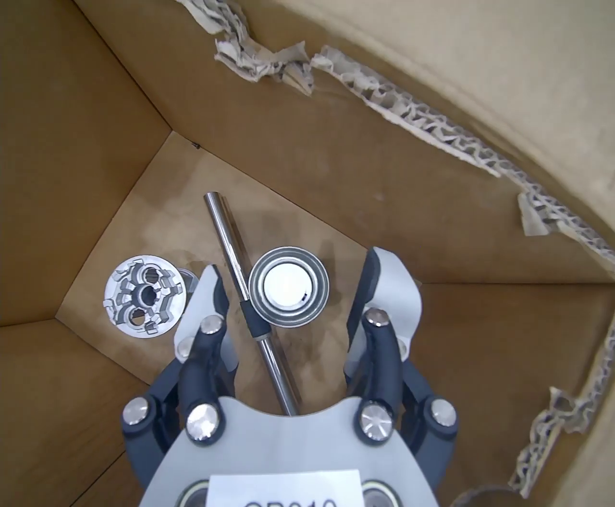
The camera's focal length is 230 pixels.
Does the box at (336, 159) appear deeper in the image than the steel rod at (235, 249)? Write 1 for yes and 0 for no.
0

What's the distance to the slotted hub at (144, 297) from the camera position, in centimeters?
18.8

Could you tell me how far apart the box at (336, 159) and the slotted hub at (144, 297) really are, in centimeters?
17.9

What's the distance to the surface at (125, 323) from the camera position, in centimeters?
18.6

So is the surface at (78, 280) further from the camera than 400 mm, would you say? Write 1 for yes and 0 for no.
0

